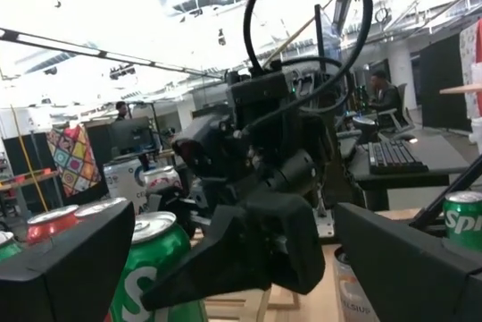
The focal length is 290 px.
Query: Which way do you shift the gripper sideways to widen the gap between it and the red can seen at x=53, y=222?
Result: Right.
Query: what vertical direction in the picture gets the gripper away from the red can seen at x=53, y=222, down or up?
Result: Up.
Query: Moving forward 10 centimetres, would the gripper's fingertips go farther than the red can seen at x=53, y=222? Reply YES or NO.
Result: NO.
